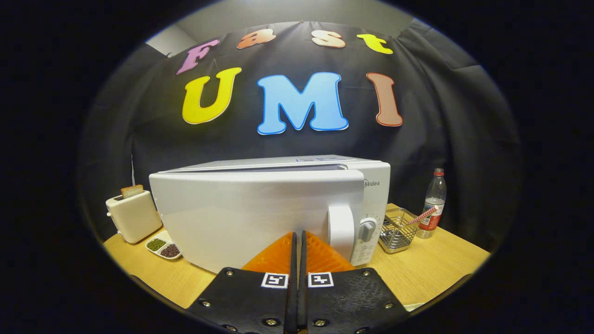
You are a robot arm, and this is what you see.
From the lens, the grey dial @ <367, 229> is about 18.9 centimeters away.
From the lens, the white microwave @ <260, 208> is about 14.1 centimeters away.
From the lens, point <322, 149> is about 52.5 centimeters away.
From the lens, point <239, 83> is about 49.0 centimeters away.
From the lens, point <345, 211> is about 13.9 centimeters away.
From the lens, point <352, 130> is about 51.8 centimeters away.
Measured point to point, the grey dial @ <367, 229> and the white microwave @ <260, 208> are 15.3 centimeters apart.
